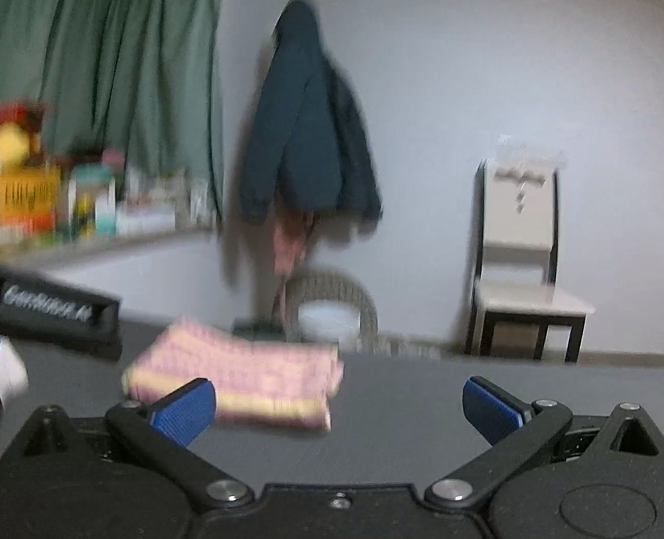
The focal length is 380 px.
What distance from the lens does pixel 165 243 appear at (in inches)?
46.40

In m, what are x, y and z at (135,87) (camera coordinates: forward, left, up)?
(1.370, 0.849, 0.795)

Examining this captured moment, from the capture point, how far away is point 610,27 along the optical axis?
1.244 meters

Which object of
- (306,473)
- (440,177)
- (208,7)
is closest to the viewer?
(306,473)

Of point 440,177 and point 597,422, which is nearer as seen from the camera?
point 597,422

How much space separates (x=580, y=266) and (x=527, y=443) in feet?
6.056

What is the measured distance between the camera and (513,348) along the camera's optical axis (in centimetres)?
165.2

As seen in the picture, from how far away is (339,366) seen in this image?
0.558m

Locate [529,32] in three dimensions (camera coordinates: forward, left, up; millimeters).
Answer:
(1389, -921, 1140)

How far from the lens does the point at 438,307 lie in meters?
1.766

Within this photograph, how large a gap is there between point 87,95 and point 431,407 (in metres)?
1.789

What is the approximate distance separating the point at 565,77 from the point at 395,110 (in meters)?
0.849

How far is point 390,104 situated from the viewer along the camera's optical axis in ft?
5.384

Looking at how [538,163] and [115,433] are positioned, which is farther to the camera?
[538,163]

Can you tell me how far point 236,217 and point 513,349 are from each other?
1.405 metres

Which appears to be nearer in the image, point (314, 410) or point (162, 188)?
point (314, 410)

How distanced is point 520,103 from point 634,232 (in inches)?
32.68

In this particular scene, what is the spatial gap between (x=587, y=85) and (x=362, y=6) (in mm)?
1145

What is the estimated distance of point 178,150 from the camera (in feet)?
4.503

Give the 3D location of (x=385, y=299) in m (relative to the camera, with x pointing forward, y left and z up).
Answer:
(1.827, -0.257, -0.145)

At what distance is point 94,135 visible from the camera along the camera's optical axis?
1427mm

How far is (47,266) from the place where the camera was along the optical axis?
725 mm

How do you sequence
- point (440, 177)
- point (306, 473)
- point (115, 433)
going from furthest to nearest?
point (440, 177) → point (306, 473) → point (115, 433)
